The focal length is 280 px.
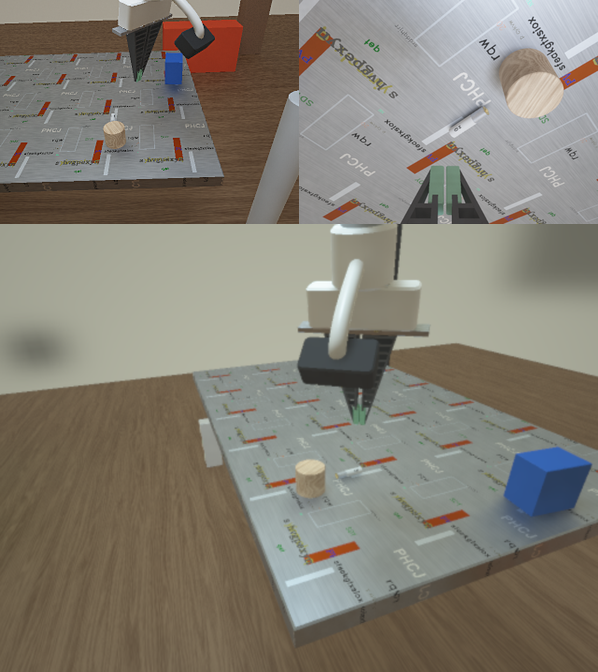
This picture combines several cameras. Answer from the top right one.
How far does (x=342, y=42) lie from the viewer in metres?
0.228

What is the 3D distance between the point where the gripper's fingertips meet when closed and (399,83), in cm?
13.0

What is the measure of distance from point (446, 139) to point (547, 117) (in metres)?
0.106

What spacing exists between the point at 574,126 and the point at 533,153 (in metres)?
0.053

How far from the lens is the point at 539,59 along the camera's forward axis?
217 mm

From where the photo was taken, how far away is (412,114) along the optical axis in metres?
0.276

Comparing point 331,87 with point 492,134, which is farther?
point 492,134

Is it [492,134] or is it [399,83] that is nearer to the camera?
[399,83]

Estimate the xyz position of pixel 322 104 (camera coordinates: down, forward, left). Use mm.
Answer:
(-7, 267, 121)

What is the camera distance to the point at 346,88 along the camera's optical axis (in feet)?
0.839

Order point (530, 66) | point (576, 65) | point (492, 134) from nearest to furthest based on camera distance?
point (530, 66)
point (576, 65)
point (492, 134)

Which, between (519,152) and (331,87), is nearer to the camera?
(331,87)

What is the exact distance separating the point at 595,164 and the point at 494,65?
0.604 feet

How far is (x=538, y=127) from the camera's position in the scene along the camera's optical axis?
28.8 cm

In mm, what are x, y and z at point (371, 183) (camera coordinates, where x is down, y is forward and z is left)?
(88, 344, 95)

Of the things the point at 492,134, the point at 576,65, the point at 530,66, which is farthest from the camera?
the point at 492,134

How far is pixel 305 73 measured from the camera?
0.246 metres

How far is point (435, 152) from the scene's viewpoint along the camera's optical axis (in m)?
0.310

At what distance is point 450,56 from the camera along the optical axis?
0.776ft

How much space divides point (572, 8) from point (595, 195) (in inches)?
10.23

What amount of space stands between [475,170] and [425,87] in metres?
0.130

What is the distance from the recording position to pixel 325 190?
35.2 cm

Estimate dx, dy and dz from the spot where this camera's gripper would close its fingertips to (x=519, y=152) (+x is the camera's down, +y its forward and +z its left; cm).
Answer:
(1.4, 16.7, -8.1)

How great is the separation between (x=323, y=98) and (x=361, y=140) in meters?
0.061

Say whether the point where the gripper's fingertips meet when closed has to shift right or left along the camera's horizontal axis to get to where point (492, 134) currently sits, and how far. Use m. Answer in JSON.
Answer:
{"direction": "right", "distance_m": 0.048}

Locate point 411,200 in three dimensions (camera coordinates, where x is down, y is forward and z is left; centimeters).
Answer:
(11.6, 36.6, 4.8)
